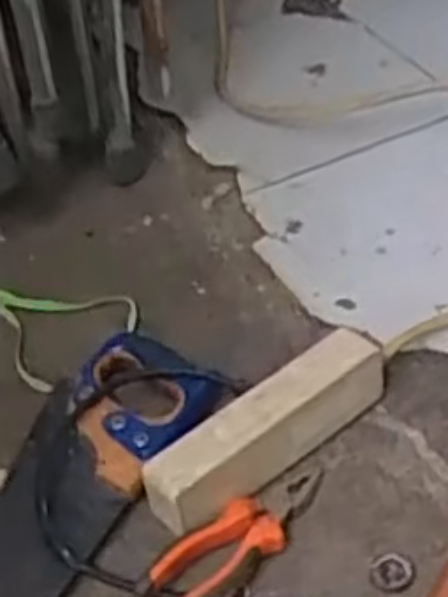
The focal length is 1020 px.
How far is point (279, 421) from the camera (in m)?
0.726
